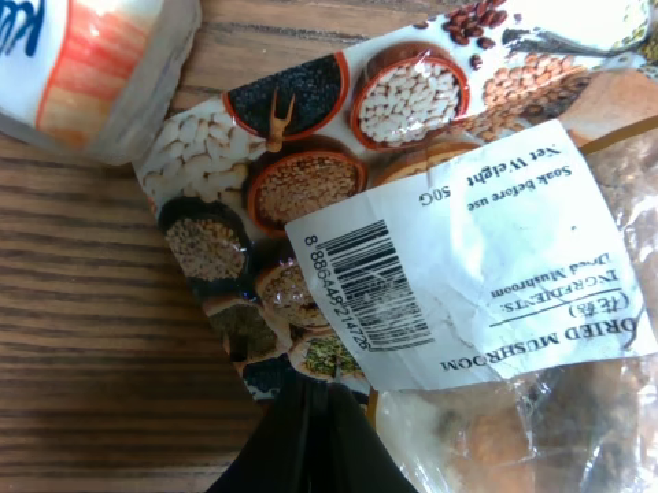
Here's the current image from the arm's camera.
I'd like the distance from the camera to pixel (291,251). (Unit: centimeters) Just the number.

8

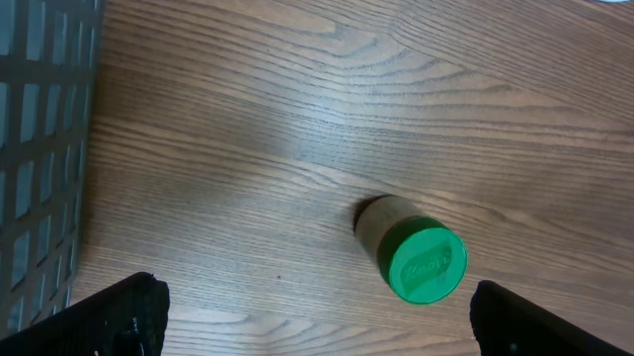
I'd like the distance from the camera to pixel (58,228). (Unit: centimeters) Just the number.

20

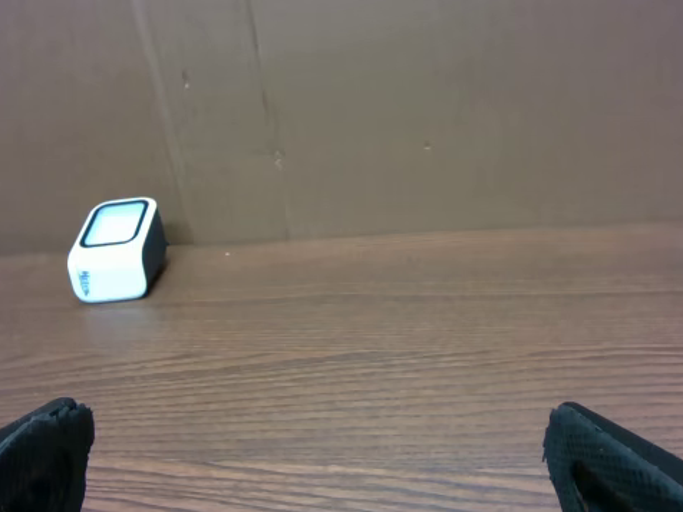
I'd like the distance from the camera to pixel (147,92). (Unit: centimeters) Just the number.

59

